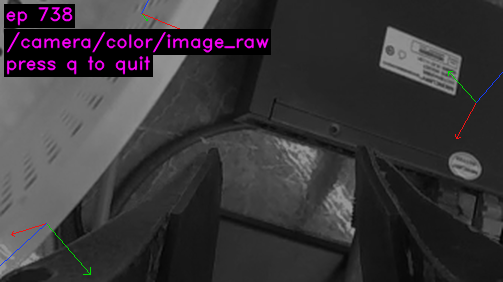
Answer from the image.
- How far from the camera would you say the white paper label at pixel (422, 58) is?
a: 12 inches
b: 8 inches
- a
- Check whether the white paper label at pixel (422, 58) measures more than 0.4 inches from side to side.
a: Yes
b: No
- a
